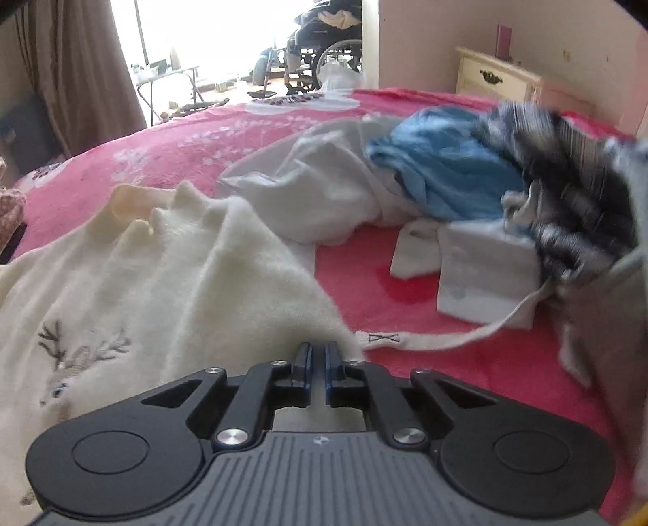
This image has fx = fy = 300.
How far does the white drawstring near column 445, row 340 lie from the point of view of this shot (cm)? 17.4 cm
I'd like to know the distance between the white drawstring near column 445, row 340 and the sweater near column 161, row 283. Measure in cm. 19.9 cm
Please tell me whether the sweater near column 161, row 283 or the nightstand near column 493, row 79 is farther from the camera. The nightstand
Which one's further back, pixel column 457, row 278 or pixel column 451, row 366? Pixel column 457, row 278
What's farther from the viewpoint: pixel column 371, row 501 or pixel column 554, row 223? Pixel column 554, row 223
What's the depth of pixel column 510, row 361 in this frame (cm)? 16.0 cm
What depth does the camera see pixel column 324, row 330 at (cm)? 16.0 cm
